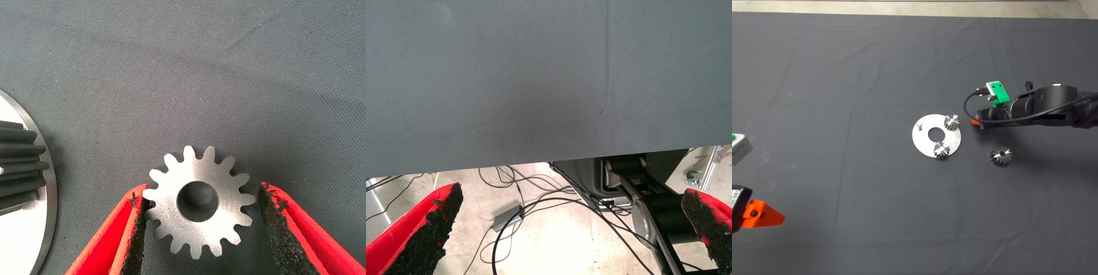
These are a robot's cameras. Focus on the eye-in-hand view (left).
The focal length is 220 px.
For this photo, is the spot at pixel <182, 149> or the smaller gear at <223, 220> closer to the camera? Pretty sure it's the smaller gear at <223, 220>.
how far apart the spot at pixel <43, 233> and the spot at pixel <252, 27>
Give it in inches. It comes to 5.8 inches.
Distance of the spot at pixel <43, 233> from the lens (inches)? The spot at pixel <43, 233> sits about 4.1 inches away.
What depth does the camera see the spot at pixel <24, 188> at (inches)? Somewhere near 3.7 inches.
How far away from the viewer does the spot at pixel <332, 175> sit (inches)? 4.1 inches, roughly.
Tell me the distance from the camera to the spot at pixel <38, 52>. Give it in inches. Close to 4.6 inches.
